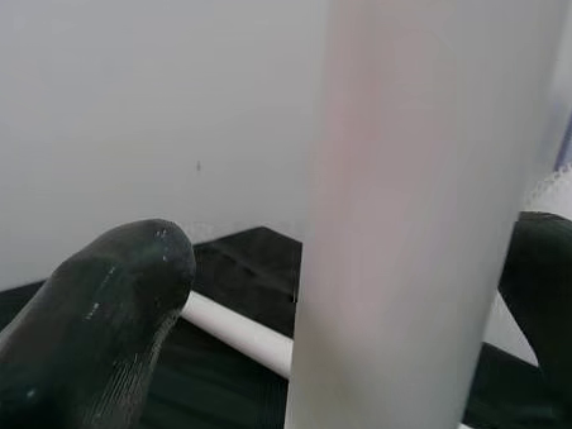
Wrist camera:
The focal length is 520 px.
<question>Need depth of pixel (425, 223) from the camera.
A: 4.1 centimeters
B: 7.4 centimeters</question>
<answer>B</answer>
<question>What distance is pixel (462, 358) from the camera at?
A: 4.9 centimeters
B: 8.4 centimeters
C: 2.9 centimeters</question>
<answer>B</answer>
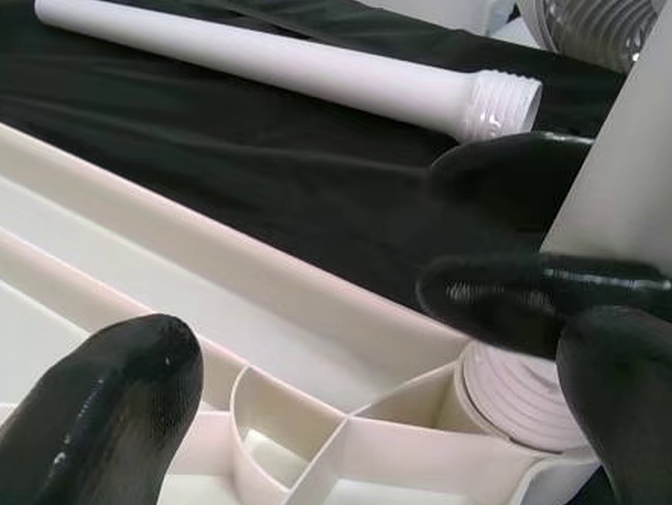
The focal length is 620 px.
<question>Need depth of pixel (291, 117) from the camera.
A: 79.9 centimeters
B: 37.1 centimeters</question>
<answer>B</answer>
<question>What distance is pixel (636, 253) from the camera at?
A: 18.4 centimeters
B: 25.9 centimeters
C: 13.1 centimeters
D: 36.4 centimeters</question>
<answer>C</answer>
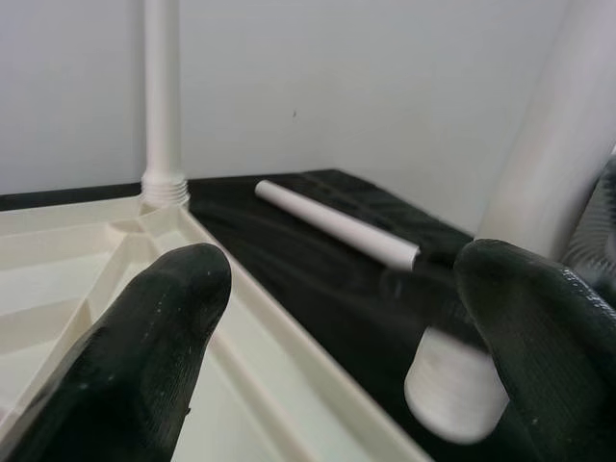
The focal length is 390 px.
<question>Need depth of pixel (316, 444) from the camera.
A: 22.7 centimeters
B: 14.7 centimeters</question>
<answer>A</answer>
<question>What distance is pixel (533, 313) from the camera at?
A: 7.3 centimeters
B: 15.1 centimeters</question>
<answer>A</answer>
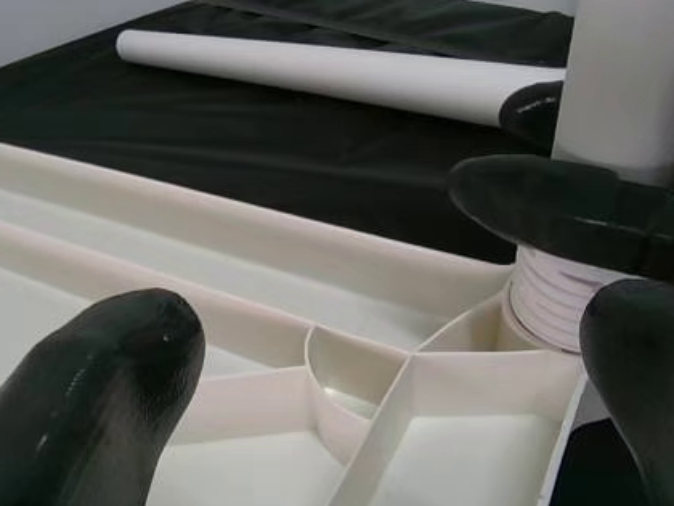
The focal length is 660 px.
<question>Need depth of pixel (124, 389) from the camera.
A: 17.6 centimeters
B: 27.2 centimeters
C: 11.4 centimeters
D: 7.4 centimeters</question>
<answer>D</answer>
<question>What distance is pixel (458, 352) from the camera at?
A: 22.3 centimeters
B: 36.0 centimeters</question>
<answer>A</answer>
